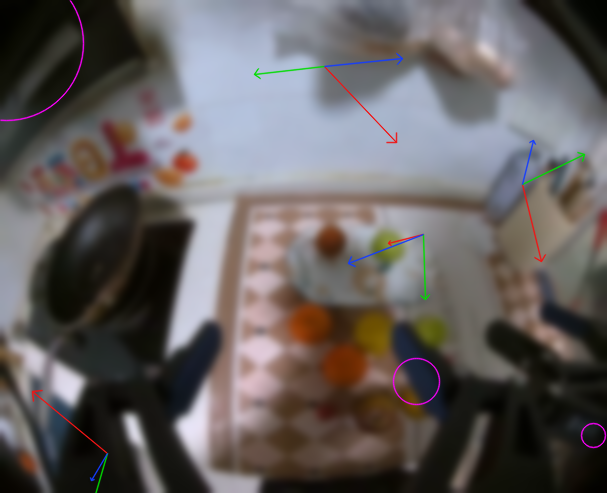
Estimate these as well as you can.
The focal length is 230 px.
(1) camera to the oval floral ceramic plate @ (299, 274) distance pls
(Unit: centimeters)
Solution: Measured from the camera, the oval floral ceramic plate @ (299, 274) is 39.7 centimeters away.
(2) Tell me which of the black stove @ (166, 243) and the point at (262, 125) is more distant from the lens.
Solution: Between the black stove @ (166, 243) and the point at (262, 125), the one lying at greater depth is the black stove @ (166, 243).
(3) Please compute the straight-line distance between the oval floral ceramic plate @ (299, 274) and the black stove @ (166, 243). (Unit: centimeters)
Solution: The distance of the oval floral ceramic plate @ (299, 274) from the black stove @ (166, 243) is about 30.8 centimeters.
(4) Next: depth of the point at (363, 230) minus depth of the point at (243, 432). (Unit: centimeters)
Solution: Compared with the point at (243, 432), the point at (363, 230) is farther from the lens by 15.6 centimeters.
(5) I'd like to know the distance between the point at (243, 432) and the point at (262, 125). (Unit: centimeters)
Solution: In the real scene, the point at (243, 432) and the point at (262, 125) are separated by 52.0 centimeters, point to point.
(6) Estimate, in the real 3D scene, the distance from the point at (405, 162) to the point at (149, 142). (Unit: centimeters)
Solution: From the point at (405, 162) to the point at (149, 142) it is 55.1 centimeters.
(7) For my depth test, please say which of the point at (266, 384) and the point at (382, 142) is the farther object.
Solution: Of the two, the point at (266, 384) and the point at (382, 142), the farther is the point at (382, 142).
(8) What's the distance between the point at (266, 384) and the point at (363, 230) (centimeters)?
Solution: Measured in 3D, the distance from the point at (266, 384) to the point at (363, 230) is 32.0 centimeters.
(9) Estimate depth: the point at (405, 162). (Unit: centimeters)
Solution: The estimated depth of the point at (405, 162) from the camera is 44.4 centimeters.
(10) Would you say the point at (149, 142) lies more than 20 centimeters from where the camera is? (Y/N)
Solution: Y
